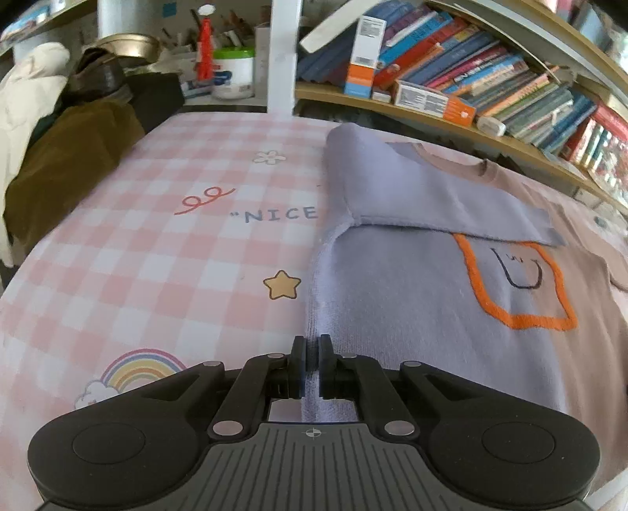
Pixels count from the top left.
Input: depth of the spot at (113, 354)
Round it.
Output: about 15 cm
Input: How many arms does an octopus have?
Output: An octopus has eight arms.
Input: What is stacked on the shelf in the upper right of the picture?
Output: It is a row of books.
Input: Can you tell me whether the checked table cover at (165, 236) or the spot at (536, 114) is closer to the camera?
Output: the checked table cover at (165, 236)
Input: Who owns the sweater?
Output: Can't tell from the photo.
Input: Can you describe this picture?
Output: A black gripper reaches over a pink and white checked surface where a purple and tan garment lies partly folded, with shelves of books and other items behind it.
